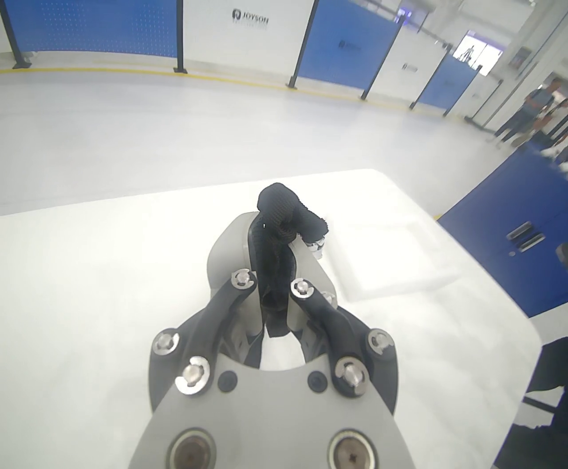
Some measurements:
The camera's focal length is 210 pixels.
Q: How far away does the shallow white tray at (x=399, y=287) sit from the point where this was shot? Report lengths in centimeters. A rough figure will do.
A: 35cm
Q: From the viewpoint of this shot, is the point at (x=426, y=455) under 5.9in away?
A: nope
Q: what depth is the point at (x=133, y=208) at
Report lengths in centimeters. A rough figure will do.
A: 35cm
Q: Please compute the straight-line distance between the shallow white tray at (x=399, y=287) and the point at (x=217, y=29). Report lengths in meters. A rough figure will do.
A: 3.20m
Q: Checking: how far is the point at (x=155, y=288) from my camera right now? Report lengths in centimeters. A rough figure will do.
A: 28cm
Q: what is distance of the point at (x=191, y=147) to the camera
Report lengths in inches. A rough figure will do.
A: 63in
